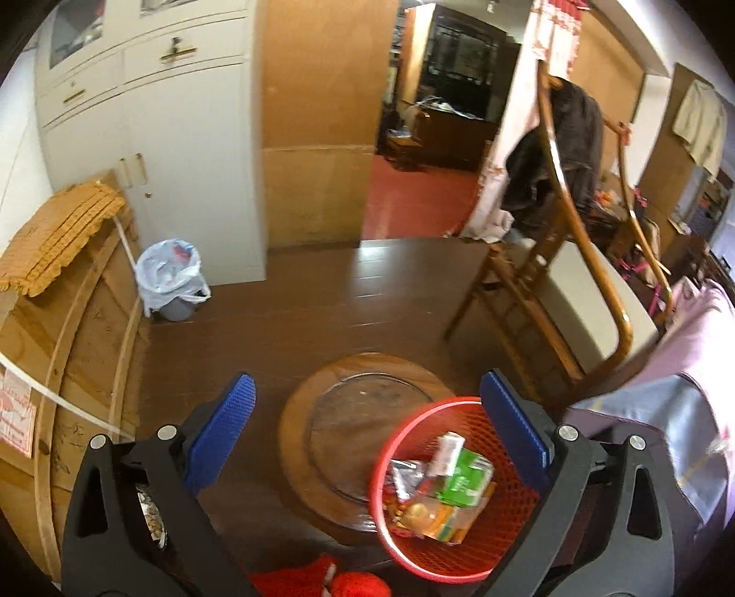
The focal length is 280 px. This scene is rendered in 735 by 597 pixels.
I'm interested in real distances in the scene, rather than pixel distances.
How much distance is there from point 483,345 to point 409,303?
33.5cm

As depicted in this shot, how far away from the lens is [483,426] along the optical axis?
0.284 meters

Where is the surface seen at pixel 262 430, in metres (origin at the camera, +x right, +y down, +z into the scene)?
(-0.287, 0.361, 0.668)

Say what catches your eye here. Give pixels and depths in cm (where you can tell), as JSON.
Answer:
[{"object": "silvery wrapper", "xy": [407, 475], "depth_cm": 27.3}, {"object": "white cabinet", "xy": [152, 115]}, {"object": "red mesh wastebasket", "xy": [464, 542]}, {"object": "lined grey bin", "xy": [172, 280], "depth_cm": 72.5}, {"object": "orange packet", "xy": [448, 524], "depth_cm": 25.3}, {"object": "green carton", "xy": [464, 482], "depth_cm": 27.1}]

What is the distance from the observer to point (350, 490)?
33.4cm

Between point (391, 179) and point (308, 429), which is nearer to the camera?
point (308, 429)

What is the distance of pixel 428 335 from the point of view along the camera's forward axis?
1008 millimetres

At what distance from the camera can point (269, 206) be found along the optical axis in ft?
3.695

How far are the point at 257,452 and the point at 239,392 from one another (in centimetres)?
69.6

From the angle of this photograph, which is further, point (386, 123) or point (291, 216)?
point (386, 123)

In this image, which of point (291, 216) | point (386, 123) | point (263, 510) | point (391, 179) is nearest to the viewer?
point (263, 510)

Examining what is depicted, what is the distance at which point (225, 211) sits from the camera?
2.524 feet

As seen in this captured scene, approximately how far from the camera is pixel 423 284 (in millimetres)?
1210

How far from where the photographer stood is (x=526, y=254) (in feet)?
2.126

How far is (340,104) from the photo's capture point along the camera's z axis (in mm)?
923

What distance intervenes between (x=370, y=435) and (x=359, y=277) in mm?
834

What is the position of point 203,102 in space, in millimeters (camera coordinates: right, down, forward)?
(-433, -511, 520)

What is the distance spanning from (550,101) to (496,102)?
10.460ft
